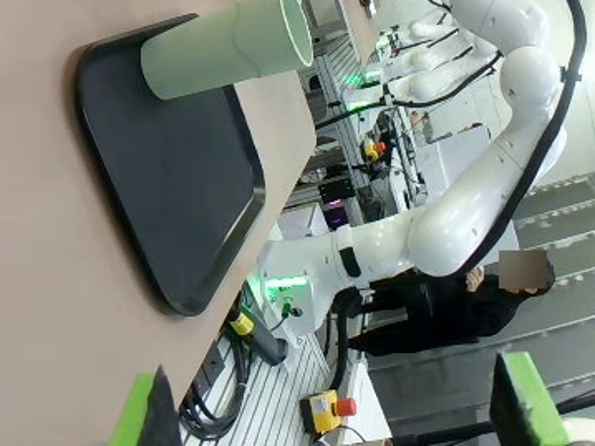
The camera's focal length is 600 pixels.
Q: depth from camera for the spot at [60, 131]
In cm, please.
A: 43.7 cm
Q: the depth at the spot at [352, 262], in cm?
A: 107.9 cm
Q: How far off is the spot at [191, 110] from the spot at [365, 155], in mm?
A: 1940 mm
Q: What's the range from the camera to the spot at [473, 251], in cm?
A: 99.0 cm
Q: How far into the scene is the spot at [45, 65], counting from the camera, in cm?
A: 43.2 cm
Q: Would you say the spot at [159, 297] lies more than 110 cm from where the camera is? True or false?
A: false
